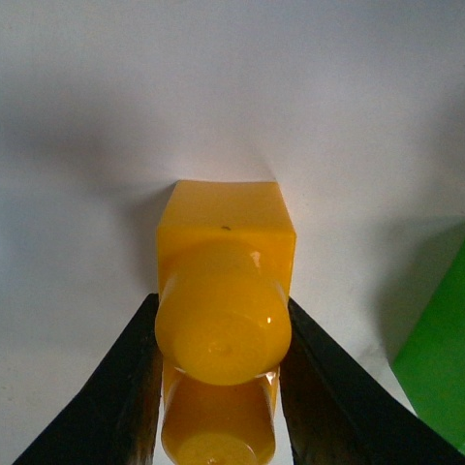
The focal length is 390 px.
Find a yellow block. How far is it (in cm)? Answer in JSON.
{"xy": [225, 232], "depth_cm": 8.5}
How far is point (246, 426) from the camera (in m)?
0.080
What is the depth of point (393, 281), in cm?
12.6
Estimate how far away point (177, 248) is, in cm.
8.7
